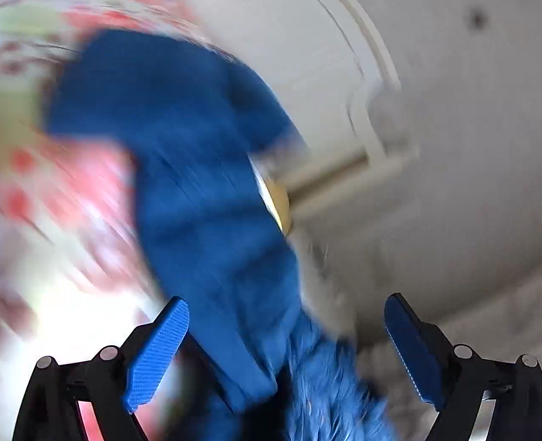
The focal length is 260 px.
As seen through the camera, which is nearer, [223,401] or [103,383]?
[103,383]

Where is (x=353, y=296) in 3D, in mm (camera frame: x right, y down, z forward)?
(368, 340, 1098)

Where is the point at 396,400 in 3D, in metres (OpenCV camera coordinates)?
(0.454, 0.663, 0.716)

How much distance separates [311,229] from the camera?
1073 mm

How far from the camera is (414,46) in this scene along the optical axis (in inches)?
30.34

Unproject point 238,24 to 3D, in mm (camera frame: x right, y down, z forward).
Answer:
(-159, -860, 913)

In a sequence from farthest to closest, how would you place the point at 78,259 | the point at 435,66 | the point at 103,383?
the point at 435,66 > the point at 78,259 > the point at 103,383

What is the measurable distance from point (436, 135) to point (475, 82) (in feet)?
1.095

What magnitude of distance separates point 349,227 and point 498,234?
27.76 inches

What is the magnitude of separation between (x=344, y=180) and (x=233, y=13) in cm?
91.0

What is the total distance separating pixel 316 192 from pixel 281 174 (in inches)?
6.13

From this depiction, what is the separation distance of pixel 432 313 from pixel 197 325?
121.8 centimetres

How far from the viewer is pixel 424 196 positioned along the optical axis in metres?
0.911

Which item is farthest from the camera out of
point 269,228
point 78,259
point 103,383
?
point 269,228

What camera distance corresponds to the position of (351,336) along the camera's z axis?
94.2cm

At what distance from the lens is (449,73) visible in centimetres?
75.5

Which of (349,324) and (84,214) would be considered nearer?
(84,214)

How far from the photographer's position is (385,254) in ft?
3.326

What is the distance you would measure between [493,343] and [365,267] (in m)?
0.653

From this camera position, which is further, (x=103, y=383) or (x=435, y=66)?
(x=435, y=66)

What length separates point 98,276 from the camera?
0.377 feet

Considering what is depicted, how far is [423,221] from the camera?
3.062 ft

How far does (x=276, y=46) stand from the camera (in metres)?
0.900
